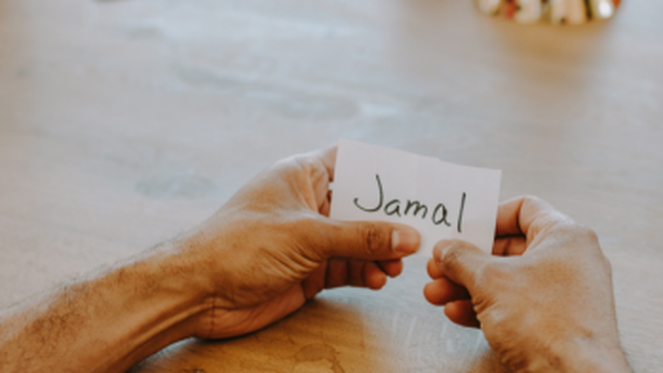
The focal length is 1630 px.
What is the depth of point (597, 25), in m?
1.13
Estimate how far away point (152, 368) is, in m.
0.80
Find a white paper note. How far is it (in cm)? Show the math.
Pixel: (415, 196)
Edge pixels: (335, 174), (492, 219)
Span in pixels = √((492 - 335)² + (219 - 174)²) = 163 px
Physical span ≈ 8.3 cm
Depth = focal length × physical span / span in pixels = 1630 × 8.3 / 163 = 83.0 cm
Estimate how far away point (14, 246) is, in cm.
89.2
